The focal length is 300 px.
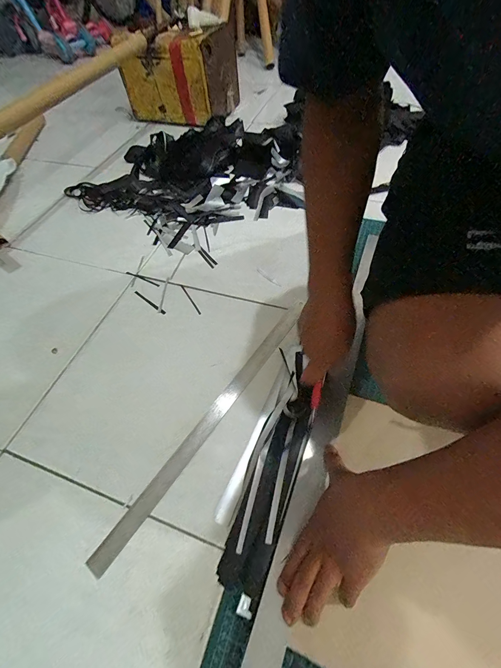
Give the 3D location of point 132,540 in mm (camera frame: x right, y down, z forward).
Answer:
(-155, 271, 388)

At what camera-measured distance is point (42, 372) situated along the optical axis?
21.74 inches

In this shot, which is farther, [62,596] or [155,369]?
[155,369]

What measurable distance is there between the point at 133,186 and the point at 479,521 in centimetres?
100.0

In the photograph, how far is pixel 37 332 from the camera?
1.940 feet

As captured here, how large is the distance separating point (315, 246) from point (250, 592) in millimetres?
424

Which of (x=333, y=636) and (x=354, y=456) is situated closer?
(x=333, y=636)

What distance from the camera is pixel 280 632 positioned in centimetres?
31.3

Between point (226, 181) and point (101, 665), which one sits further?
point (226, 181)

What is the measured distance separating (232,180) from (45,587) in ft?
3.039

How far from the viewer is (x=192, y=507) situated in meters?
0.406

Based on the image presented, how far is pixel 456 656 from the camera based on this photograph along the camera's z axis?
29.3 cm

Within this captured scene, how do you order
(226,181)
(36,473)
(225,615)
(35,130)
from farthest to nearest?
(35,130)
(226,181)
(36,473)
(225,615)

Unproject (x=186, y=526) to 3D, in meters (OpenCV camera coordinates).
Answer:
(-0.085, 0.258, 0.395)

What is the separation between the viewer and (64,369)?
0.546 metres

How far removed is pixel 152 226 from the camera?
29.80 inches

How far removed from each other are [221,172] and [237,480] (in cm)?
82.5

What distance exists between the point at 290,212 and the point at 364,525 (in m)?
0.678

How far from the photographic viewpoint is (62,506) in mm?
421

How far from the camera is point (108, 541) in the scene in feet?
1.280

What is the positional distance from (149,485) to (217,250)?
1.661 feet

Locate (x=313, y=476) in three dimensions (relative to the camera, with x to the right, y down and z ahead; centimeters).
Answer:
(8.3, 19.0, 39.3)

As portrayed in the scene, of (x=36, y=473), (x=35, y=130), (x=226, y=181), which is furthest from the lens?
(x=35, y=130)
